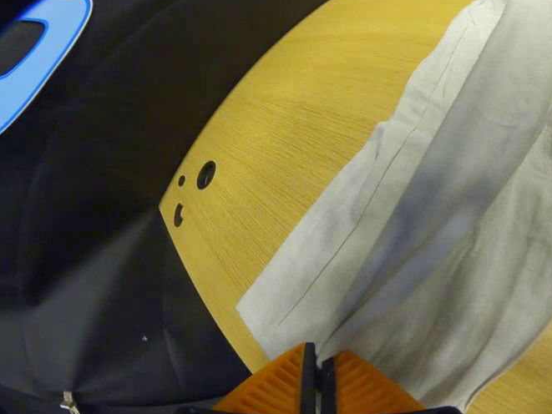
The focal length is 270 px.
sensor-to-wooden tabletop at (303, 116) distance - 35.2 cm
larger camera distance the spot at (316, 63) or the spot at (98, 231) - the spot at (98, 231)
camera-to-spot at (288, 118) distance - 37.4 cm
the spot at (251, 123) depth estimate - 43.8 cm
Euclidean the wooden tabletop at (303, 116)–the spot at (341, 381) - 34.9 cm
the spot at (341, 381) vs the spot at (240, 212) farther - the spot at (240, 212)
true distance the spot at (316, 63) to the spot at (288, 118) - 14.0 cm
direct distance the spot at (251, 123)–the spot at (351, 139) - 21.7 cm
